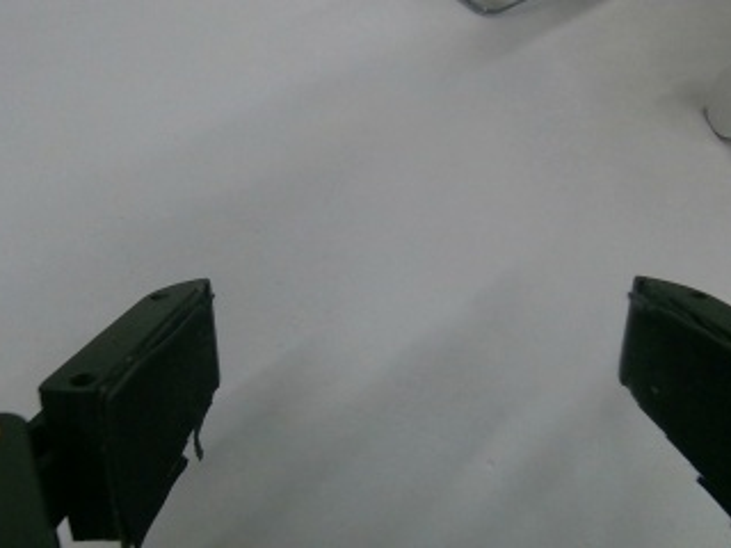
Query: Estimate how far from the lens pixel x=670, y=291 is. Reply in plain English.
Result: The camera is separated from pixel x=670, y=291 by 0.084 m.
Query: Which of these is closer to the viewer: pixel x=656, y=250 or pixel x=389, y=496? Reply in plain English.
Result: Checking pixel x=656, y=250 against pixel x=389, y=496, the one with less depth is pixel x=389, y=496.
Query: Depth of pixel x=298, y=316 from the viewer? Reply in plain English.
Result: The distance between the lens and pixel x=298, y=316 is 0.131 m.
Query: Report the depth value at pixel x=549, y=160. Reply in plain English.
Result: The z-distance from the camera to pixel x=549, y=160 is 0.164 m.
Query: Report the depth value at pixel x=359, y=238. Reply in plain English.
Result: Pixel x=359, y=238 sits 0.145 m from the camera.
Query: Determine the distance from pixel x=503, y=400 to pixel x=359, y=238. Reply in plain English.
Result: distance from pixel x=503, y=400 to pixel x=359, y=238 is roughly 0.059 m
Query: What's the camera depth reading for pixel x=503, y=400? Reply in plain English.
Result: The estimated depth of pixel x=503, y=400 from the camera is 0.122 m.
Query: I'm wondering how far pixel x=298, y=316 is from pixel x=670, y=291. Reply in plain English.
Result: The 3D distance between pixel x=670, y=291 and pixel x=298, y=316 comes to 0.085 m.
